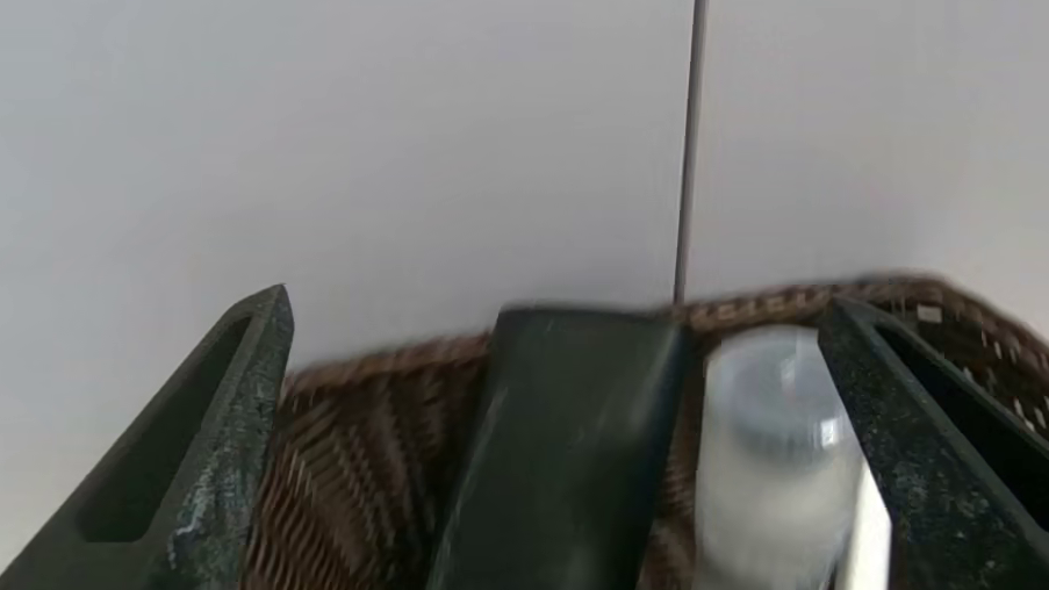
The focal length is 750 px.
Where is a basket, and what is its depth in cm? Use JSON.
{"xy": [325, 517], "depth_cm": 29.4}
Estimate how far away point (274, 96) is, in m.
0.24
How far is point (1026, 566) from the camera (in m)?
0.07
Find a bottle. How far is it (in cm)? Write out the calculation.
Pixel: (764, 517)
Edge pixels: (695, 520), (850, 535)
Span in pixels = sqrt((850 - 695)^2 + (535 - 520)^2) = 156 px
Real span ≈ 4.0 cm
Distance from the camera = focal length * real span / span in pixels = 750 * 4.0 / 156 = 19.2 cm
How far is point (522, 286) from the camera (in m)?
0.29
